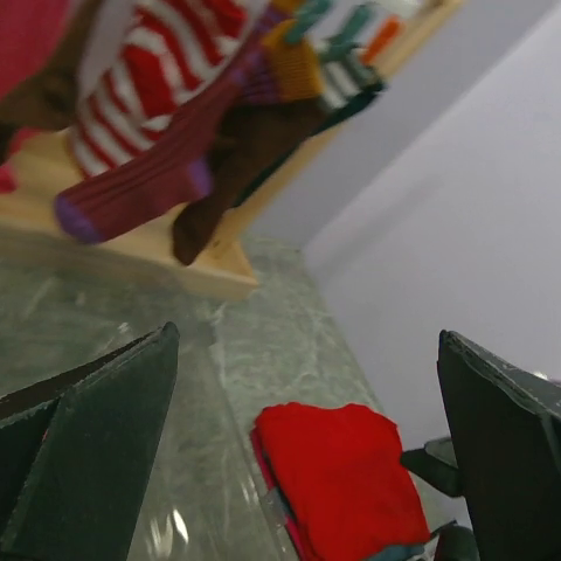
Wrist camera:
1. If a strip of tape covers one side edge of the picture far enough to hide the brown sock at 42,102 but not the teal clip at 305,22, which edge is it on: right or left?
left
2. Always grabbing the rightmost remaining item in view, which of the brown sock at 42,102 or the teal clip gets picked second?
the brown sock
